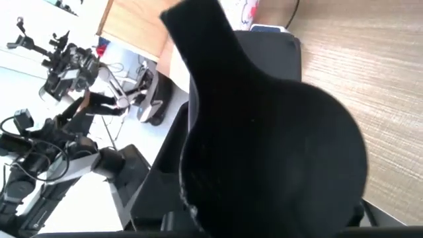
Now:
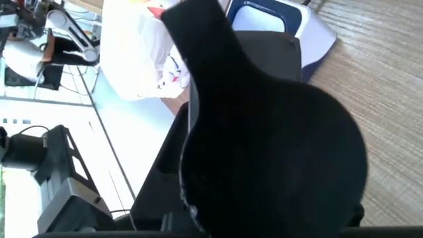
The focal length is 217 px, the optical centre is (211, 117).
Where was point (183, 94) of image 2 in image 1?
hidden
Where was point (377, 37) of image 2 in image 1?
[317, 42]
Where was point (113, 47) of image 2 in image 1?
[180, 68]
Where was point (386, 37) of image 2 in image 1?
[321, 41]
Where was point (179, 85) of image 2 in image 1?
hidden
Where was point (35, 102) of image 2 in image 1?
hidden
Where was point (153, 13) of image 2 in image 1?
hidden
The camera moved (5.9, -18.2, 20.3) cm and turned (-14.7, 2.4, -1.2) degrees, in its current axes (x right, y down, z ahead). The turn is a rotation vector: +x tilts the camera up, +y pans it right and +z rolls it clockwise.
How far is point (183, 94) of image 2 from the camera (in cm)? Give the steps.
In image 1: hidden, so can't triangulate
Depth ≈ 35.5 cm
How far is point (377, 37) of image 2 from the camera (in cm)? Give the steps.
In image 1: (317, 42)
Lens distortion: small
With the camera's turn undone = (317, 42) rotated by (14.7, -2.4, 1.2) degrees = (321, -23)
Parallax in y = -23 - 37 = -60 px
Pixels from centre = -23 - 117 = -140 px
Depth = (focal length · move down - pixels from centre · move ahead) / parallax = (217 · (-18.2) - (-140) · 20.3) / (-60) = (-3949.4 - (-2842)) / (-60) = -1107.4 / (-60) = 18.5 cm
